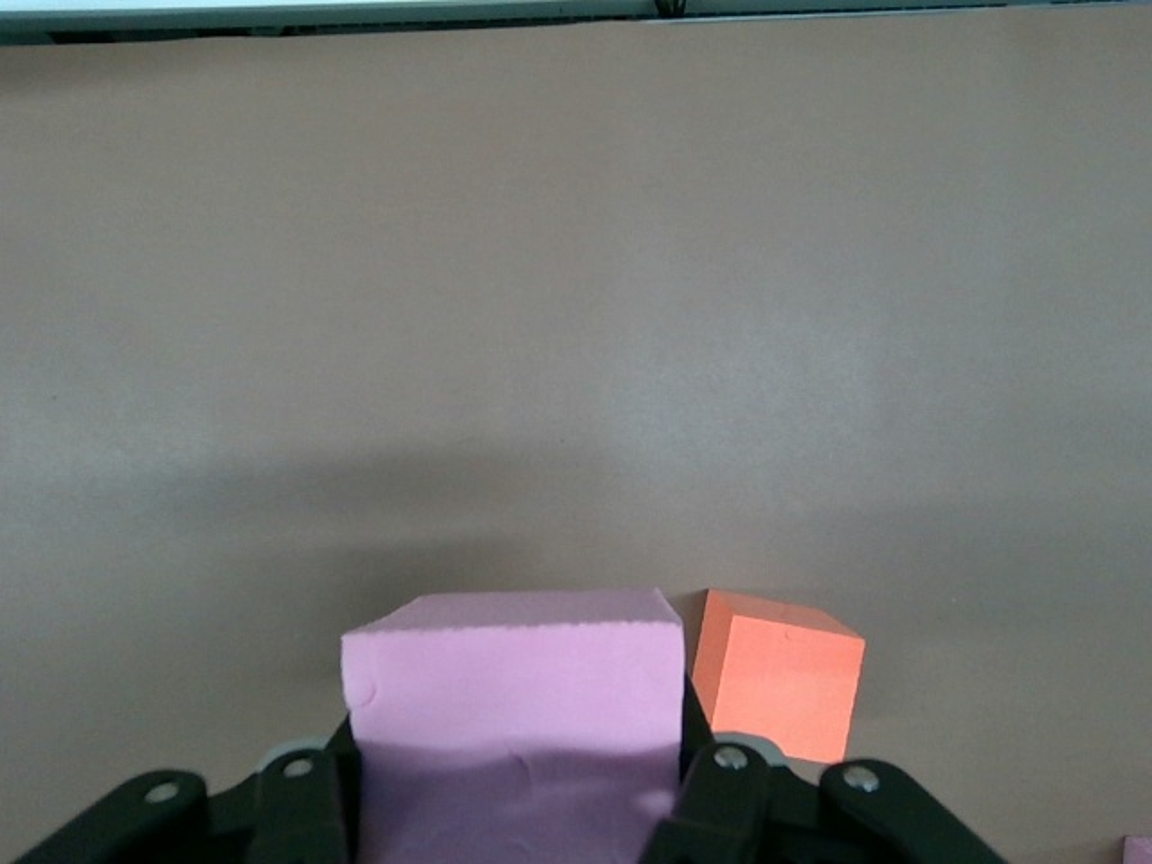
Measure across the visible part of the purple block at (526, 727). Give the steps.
Actual size ≈ 5.8 cm
Opposite edges: (353, 727), (679, 727)
Size in pixels = 679 - 353 = 326 px
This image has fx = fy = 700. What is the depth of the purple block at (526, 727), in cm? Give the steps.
Distance = focal length · actual size / size in pixels = 700 · 5.8 / 326 = 12.5 cm
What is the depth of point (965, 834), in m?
0.093
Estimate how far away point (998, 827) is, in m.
0.371
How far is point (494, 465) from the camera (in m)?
0.370
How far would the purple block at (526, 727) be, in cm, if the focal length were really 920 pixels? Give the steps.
Distance = focal length · actual size / size in pixels = 920 · 5.8 / 326 = 16.4 cm
